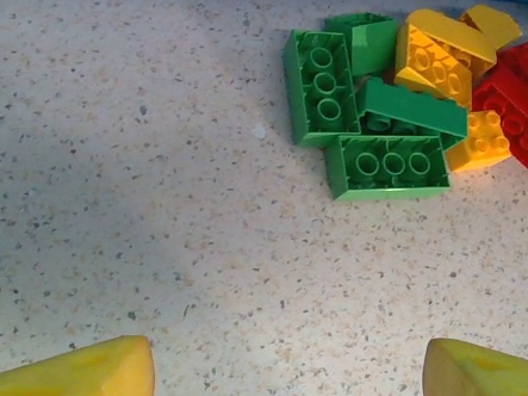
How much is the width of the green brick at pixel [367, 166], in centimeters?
About 3.5 cm
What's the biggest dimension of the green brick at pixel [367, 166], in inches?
About 2.7 in
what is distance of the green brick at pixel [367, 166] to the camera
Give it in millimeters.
About 255 mm
